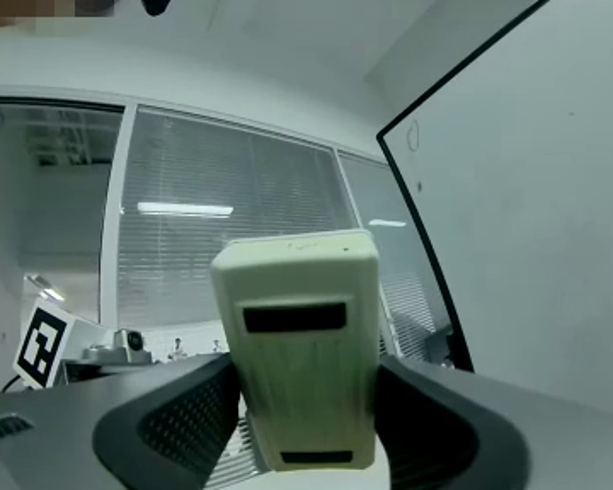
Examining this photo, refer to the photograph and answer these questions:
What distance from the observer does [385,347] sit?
1269mm

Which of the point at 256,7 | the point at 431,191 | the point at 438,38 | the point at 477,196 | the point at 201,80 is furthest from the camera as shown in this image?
the point at 438,38

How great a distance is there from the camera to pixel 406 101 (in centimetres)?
231.1

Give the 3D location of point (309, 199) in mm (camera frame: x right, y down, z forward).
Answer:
(14, -250, 1407)

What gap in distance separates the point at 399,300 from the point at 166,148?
1461 mm

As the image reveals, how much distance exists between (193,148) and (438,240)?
1100 millimetres

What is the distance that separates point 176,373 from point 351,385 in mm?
56

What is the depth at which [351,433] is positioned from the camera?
8.5cm

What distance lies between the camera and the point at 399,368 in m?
0.076

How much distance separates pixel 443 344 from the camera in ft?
4.568

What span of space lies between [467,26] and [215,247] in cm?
279.5

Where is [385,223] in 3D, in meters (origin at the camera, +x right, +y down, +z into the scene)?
(0.535, -0.142, 1.687)

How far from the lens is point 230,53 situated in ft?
5.075

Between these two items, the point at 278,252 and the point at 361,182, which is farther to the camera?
the point at 361,182

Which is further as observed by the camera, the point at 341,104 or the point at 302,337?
the point at 341,104

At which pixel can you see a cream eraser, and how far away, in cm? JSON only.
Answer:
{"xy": [297, 347], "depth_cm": 7.8}

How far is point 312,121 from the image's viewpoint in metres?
1.701

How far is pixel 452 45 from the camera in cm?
181.4
